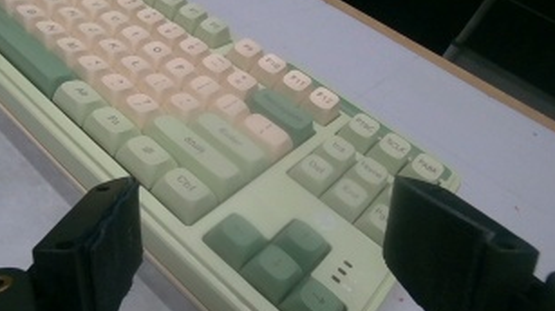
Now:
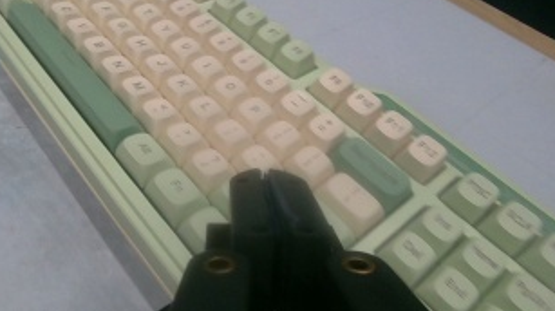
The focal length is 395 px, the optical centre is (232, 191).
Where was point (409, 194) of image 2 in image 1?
[313, 132]
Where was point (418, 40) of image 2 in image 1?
[318, 37]
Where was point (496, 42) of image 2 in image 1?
[380, 42]
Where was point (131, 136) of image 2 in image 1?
[68, 82]
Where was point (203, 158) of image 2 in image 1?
[136, 99]
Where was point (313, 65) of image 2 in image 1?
[229, 39]
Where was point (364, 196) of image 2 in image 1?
[275, 129]
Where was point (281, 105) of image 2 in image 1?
[202, 65]
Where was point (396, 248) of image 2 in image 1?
[304, 166]
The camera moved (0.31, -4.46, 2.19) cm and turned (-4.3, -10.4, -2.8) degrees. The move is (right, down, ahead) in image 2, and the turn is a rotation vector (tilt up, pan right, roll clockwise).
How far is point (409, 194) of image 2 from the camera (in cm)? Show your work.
Same point in image 1: (313, 132)
Lens distortion: small
Corrected for the turn = (313, 132) rotated by (4.3, 10.4, 2.8) degrees = (397, 103)
Disparity in y = 103 - 194 = -91 px
Pixels from centre = 103 - 191 = -88 px
Depth = (focal length * move down - pixels from centre * move ahead) / disparity = (395 * (-4.46) - (-88) * 2.19) / (-91) = (-1761.7 - (-192.72)) / (-91) = -1568.98 / (-91) = 17.2 cm
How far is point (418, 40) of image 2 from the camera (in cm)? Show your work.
Same point in image 1: (318, 37)
Lens distortion: small
Corrected for the turn = (318, 37) rotated by (4.3, 10.4, 2.8) degrees = (411, -3)
Disparity in y = -3 - 40 = -43 px
Pixels from centre = -3 - 191 = -194 px
Depth = (focal length * move down - pixels from centre * move ahead) / disparity = (395 * (-4.46) - (-194) * 2.19) / (-43) = (-1761.7 - (-424.86)) / (-43) = -1336.84 / (-43) = 31.1 cm
